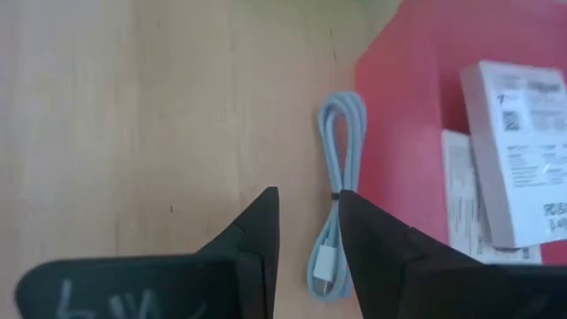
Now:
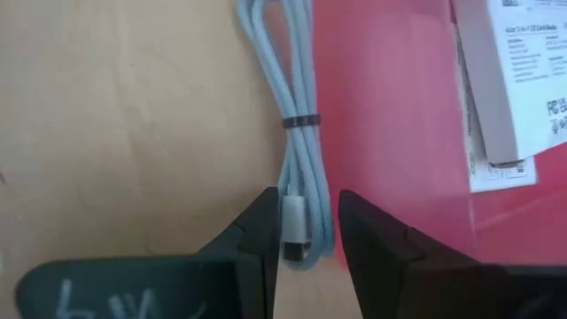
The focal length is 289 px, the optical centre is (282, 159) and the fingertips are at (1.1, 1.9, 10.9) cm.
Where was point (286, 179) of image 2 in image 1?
[325, 235]
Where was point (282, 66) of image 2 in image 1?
[339, 157]
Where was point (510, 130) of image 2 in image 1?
[510, 223]
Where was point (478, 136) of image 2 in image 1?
[486, 225]
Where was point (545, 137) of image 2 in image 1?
[543, 232]
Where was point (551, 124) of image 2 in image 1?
[549, 222]
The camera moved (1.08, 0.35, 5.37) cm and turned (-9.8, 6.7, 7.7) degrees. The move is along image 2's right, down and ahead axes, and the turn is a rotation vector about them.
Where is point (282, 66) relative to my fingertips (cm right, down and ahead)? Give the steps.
Match in image 1: (339, 157)
Lens distortion: small
Without the rotation = (339, 157) rotated by (9.8, -6.7, -7.7) degrees = (301, 102)
Parallax in y = 102 - 66 = 36 px
Pixels from centre = 102 - 159 = -57 px
Depth = (focal length · move down - pixels from centre · move ahead) / parallax = (289 · 0.35 - (-57) · 5.37) / 36 = (101.15 - (-306.09)) / 36 = 407.24 / 36 = 11.3 cm
Right of the camera = (x - centre x) · depth / focal length = (282 - 282) · 11.3 / 289 = 0.0 cm
Down from the camera = (y - centre y) · depth / focal length = (66 - 159) · 11.3 / 289 = -3.6 cm
From the fingertips = (right, down, depth) - fingertips = (0.0, -3.6, 11.3) - (1.1, 1.9, 10.9) = (-1.1, -5.5, 0.4) cm
Is that point where the fingertips would close? no
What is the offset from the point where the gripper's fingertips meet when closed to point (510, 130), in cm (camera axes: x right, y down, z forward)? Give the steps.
Match in image 1: (510, 223)
Lens distortion: small
Without the rotation = (510, 223) rotated by (9.8, -6.7, -7.7) degrees = (460, 144)
Parallax in x = 460 - 510 = -50 px
Pixels from centre = 460 - 282 = 178 px
Depth = (focal length · move right - pixels from centre · move ahead) / parallax = (289 · 1.08 - 178 · 5.37) / (-50) = (312.12 - 955.86) / (-50) = -643.74 / (-50) = 12.9 cm
Right of the camera = (x - centre x) · depth / focal length = (510 - 282) · 12.9 / 289 = 10.2 cm
Down from the camera = (y - centre y) · depth / focal length = (130 - 159) · 12.9 / 289 = -1.3 cm
From the fingertips = (right, down, depth) - fingertips = (10.2, -1.3, 12.9) - (1.1, 1.9, 10.9) = (9.1, -3.2, 2.0) cm
Is that point where the fingertips would close? no
